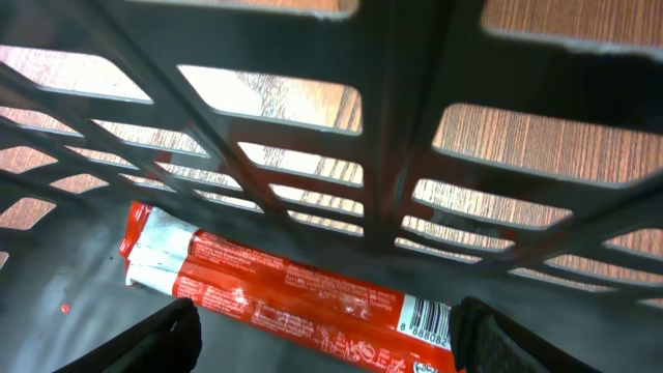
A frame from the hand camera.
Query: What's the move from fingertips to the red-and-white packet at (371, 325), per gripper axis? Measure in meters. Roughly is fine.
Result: right 0.01 m; down 0.02 m; forward 0.01 m
